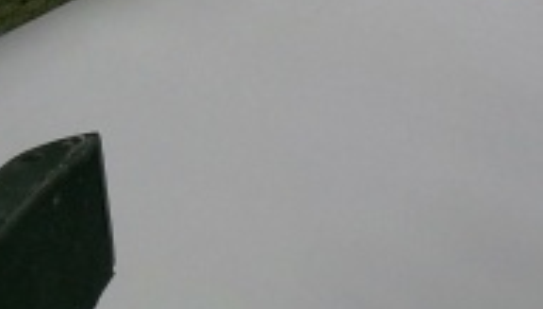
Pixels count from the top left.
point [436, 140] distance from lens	32.9 cm
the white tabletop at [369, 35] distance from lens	41.2 cm
